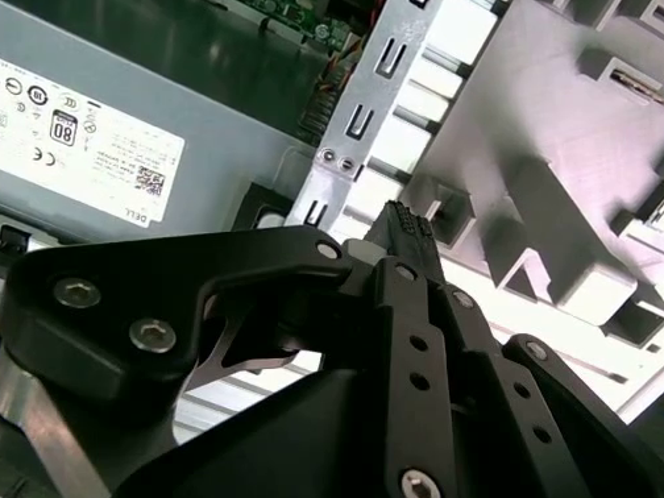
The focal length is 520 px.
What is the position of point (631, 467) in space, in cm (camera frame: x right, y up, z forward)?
(5.3, -3.8, 8.7)

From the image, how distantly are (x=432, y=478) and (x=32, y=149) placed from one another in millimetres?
198

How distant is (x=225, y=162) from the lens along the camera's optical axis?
0.652 ft

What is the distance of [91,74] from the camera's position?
0.616 feet

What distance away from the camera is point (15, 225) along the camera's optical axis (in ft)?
0.697

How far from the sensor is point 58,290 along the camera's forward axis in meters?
0.077

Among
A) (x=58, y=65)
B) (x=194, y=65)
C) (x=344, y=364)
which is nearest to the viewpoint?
(x=344, y=364)

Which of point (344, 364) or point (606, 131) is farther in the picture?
point (606, 131)

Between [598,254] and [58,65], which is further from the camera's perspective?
[598,254]

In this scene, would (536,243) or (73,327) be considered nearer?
(73,327)

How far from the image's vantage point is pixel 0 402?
0.271ft

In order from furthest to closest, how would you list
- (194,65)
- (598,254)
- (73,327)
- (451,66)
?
(451,66), (598,254), (194,65), (73,327)

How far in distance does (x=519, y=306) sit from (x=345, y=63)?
250mm

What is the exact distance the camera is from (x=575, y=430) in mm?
100

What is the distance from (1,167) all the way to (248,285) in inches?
6.31

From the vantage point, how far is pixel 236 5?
1.020ft

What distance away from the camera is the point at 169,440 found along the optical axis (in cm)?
7.6

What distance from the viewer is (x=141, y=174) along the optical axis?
20.4cm

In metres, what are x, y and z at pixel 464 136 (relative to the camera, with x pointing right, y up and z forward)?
(0.087, 0.074, 0.342)

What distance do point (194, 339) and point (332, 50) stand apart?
0.892 ft

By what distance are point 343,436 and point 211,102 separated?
14.5cm

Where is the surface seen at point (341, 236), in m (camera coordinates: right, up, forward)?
(0.008, 0.009, 0.392)

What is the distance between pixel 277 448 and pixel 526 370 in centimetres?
5.6
